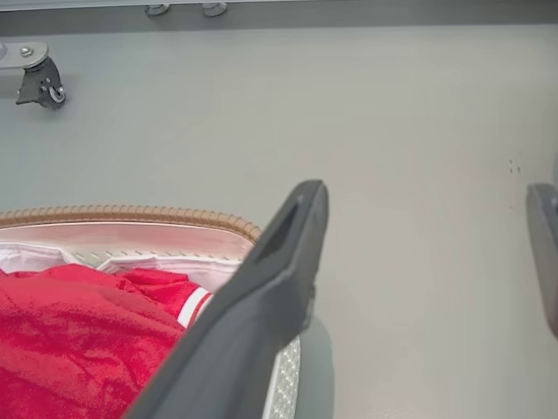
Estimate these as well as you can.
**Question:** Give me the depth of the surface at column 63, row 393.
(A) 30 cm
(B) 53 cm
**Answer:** (A)

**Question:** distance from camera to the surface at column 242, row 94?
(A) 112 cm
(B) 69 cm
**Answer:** (B)

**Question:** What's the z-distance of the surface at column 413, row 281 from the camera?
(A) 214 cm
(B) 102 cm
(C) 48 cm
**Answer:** (C)

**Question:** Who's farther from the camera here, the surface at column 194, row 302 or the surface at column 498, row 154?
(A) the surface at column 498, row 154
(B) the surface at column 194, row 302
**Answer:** (A)

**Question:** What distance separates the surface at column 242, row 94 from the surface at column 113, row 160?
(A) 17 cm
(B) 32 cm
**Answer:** (A)

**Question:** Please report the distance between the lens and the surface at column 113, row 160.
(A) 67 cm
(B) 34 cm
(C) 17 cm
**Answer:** (A)

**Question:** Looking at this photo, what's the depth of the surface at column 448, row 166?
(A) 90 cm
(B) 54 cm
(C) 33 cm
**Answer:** (B)

